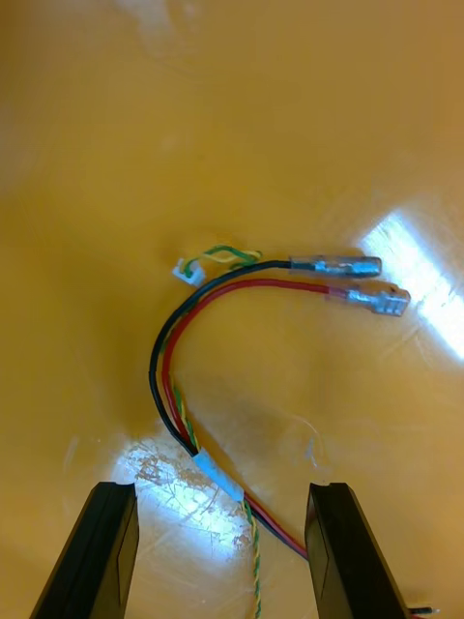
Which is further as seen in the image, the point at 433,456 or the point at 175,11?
the point at 433,456

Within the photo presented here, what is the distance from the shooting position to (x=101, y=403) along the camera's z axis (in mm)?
111

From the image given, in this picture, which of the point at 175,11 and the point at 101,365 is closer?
the point at 175,11

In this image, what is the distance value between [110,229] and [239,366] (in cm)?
5.1

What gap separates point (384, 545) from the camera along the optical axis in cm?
13.8

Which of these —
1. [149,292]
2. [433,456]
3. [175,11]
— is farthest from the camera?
[433,456]

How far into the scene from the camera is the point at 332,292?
0.10m

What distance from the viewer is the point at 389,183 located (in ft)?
0.31

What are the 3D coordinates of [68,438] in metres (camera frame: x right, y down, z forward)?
(-0.047, 0.039, 0.115)

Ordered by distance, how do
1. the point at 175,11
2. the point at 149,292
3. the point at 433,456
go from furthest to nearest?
the point at 433,456, the point at 149,292, the point at 175,11

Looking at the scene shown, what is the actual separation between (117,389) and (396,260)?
0.09 meters

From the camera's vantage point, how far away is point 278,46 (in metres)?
0.08

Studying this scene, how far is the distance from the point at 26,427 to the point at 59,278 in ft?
0.16

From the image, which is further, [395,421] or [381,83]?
[395,421]

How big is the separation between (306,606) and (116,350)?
5.09 inches

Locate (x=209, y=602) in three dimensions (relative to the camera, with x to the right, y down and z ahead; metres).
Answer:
(-0.006, 0.112, 0.144)

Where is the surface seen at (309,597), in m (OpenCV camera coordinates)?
(0.033, 0.111, 0.146)

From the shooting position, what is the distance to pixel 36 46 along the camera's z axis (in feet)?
0.26

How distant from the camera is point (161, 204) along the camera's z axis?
9.3 cm

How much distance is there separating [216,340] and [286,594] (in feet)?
0.36

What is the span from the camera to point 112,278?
0.323 feet

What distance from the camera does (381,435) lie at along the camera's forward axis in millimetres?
120

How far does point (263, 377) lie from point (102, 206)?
0.208ft
